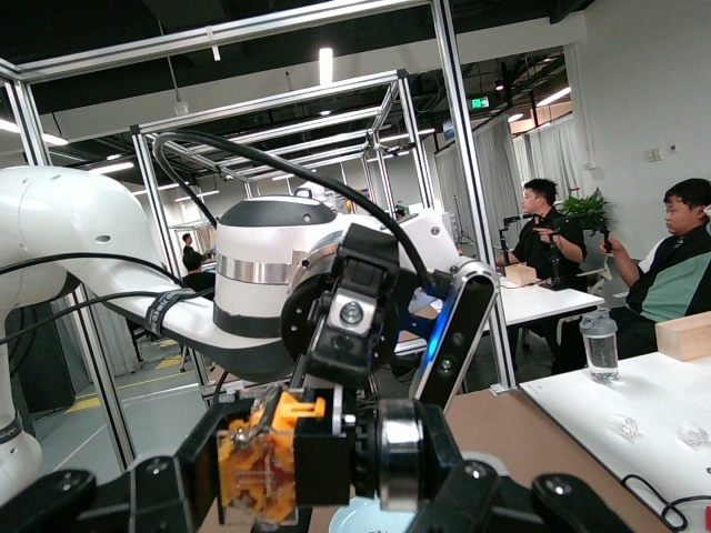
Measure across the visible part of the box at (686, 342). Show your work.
True size ~ 12.8 cm
Edges: (681, 317), (690, 358)
Apparent size = sqrt((690 - 681)**2 + (358 - 317)**2) = 42 px
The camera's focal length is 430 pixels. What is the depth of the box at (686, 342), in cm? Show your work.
Depth = focal length * true size / apparent size = 430 * 12.8 / 42 = 131.0 cm
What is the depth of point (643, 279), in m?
2.126
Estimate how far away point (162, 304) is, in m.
0.410
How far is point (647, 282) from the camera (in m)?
2.096
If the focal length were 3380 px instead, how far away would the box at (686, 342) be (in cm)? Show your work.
Depth = focal length * true size / apparent size = 3380 * 12.8 / 42 = 1030.1 cm
